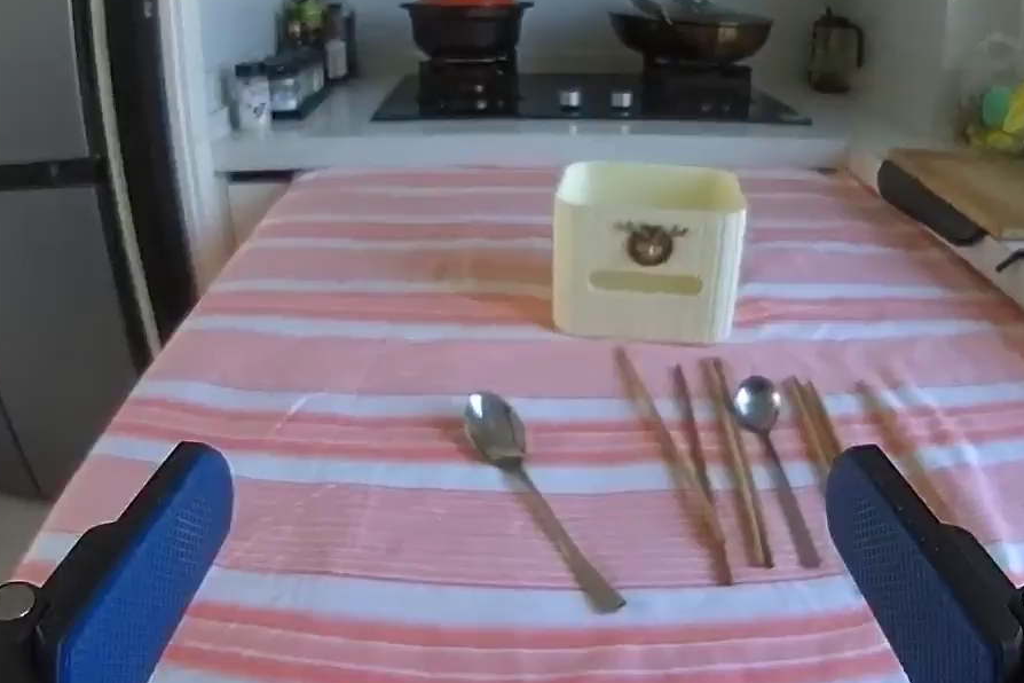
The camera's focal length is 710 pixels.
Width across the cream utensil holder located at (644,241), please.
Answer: About 6.2 in
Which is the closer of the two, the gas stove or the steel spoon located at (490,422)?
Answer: The steel spoon
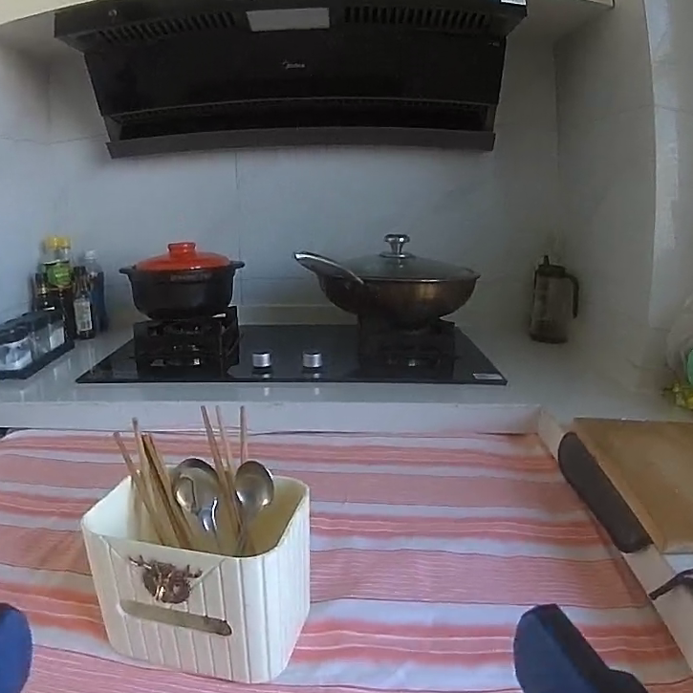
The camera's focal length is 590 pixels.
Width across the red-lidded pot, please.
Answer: About 8.0 in
